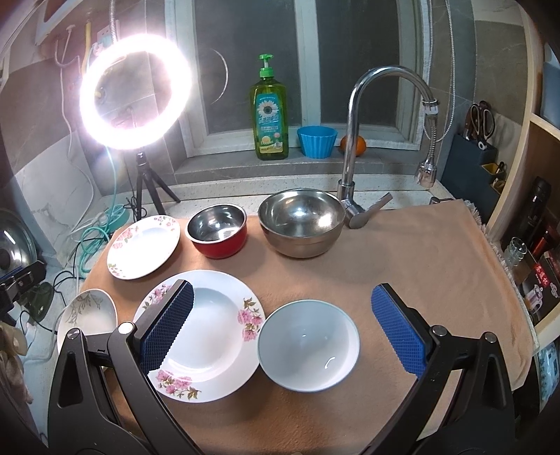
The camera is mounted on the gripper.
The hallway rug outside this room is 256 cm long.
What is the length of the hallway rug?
The hallway rug is 256 cm long.
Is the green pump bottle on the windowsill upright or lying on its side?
Upright.
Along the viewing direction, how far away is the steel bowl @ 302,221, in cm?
39 cm
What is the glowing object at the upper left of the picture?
A ring light.
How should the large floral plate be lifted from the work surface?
Gently, by its rim, keeping it level.
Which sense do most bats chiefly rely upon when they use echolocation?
Bats that echolocate rely chiefly upon their sense of hearing.
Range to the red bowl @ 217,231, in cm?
39 cm
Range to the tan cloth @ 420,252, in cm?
34 cm
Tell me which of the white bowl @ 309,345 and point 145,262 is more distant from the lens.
Point 145,262
